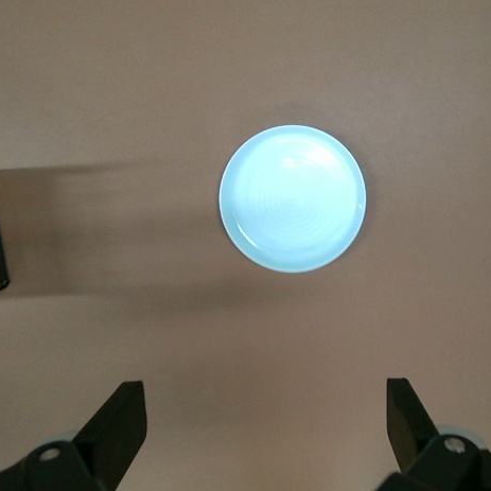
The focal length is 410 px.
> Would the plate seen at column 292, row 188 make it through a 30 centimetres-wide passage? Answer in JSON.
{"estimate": true}
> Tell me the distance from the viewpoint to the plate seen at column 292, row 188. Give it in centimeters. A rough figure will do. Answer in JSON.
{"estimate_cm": 52}
